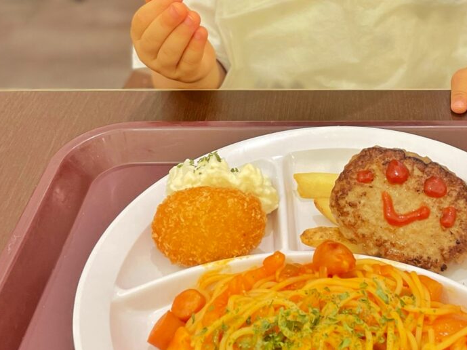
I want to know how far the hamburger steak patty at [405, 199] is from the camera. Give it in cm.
51.7cm
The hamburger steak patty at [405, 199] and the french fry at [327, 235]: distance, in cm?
4.8cm
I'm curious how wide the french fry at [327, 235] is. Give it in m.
0.013m
